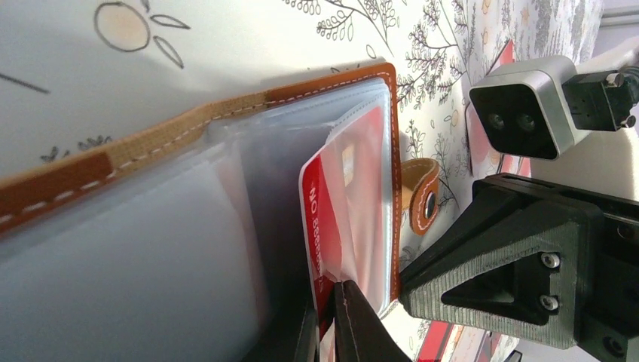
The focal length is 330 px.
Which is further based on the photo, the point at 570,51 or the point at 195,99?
the point at 570,51

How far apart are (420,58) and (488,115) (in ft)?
0.192

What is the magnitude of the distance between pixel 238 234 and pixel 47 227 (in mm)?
37

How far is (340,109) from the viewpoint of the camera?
0.327ft

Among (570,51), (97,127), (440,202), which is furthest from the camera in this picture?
(570,51)

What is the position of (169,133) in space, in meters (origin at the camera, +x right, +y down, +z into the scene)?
(-0.030, -0.009, 0.064)

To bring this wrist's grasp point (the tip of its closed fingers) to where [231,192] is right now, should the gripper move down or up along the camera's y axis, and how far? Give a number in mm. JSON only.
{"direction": "up", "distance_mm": 31}

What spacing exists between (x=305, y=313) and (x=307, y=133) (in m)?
0.046

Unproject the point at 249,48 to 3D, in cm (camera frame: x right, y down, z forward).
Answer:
(-1.6, -3.0, 7.5)

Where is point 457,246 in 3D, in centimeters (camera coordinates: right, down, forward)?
(6.4, 3.1, 15.4)

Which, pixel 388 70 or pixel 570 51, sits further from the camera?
pixel 570 51

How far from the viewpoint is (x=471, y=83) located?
0.182 m

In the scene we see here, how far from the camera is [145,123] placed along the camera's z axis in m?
0.061

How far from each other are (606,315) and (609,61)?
0.108 m

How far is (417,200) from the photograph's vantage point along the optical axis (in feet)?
0.423

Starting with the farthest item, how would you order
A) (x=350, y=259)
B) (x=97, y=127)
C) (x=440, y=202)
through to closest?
(x=440, y=202)
(x=350, y=259)
(x=97, y=127)

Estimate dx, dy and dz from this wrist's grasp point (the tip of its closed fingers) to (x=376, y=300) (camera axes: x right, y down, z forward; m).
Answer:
(0.021, 0.016, 0.041)

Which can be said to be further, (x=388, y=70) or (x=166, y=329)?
(x=388, y=70)

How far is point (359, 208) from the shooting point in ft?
0.374

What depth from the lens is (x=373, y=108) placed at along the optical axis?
0.112 m

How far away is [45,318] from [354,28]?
3.98 inches

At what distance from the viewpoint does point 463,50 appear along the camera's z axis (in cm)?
16.5

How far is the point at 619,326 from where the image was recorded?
13.4 centimetres

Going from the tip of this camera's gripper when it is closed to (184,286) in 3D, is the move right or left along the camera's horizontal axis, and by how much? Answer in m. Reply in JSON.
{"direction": "left", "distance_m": 0.032}

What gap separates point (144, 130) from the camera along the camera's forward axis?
61mm

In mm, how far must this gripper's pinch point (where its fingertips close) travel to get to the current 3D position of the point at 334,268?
9

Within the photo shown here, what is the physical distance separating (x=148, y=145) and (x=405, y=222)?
11.9 cm
